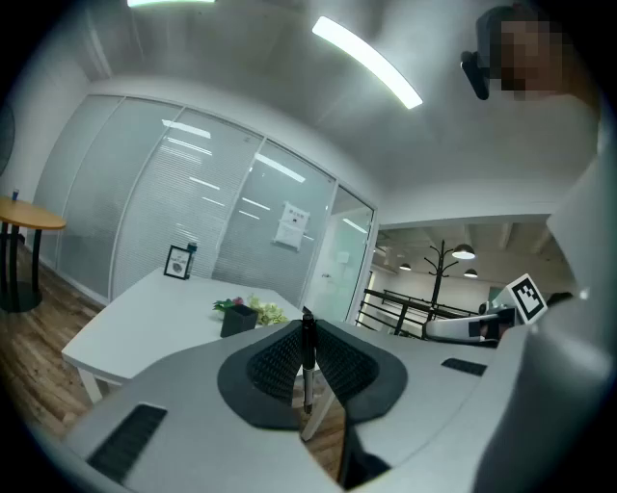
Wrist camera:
Question: does the camera sit more than 5.4m from the spot at pixel (x=364, y=267)
(Y/N)
Answer: N.

Question: How far from the camera would you say the spot at pixel (x=211, y=201) is?
Answer: Approximately 1.26m.

Question: Quick check: how far is the spot at pixel (x=278, y=147) from the spot at pixel (x=412, y=170)?
Answer: Approximately 2.31m.

